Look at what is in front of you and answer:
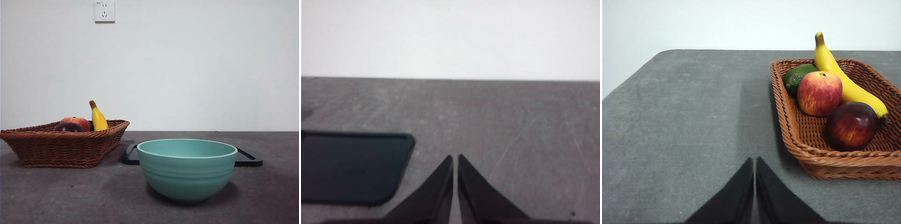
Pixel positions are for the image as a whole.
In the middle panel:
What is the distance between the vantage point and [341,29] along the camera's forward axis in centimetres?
66.6

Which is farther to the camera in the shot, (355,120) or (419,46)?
(419,46)

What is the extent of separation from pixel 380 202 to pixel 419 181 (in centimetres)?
6.0

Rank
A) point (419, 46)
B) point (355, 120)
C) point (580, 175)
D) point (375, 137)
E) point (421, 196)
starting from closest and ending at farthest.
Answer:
point (421, 196)
point (580, 175)
point (375, 137)
point (355, 120)
point (419, 46)

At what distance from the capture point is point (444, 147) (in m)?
0.382

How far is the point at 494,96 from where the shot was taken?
0.585 metres

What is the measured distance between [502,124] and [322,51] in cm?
63.5

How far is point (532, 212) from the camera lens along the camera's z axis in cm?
26.4

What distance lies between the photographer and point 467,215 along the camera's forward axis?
9.0 cm

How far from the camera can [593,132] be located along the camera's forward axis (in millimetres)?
424

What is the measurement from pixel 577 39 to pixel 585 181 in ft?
1.621

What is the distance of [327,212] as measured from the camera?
0.262m

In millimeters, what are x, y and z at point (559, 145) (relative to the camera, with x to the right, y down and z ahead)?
(194, 62, 389)

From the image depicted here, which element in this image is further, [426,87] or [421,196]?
[426,87]

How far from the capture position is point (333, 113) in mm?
497

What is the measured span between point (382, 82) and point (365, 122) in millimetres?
264

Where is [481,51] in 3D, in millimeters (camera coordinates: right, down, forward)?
(85, -189, 671)
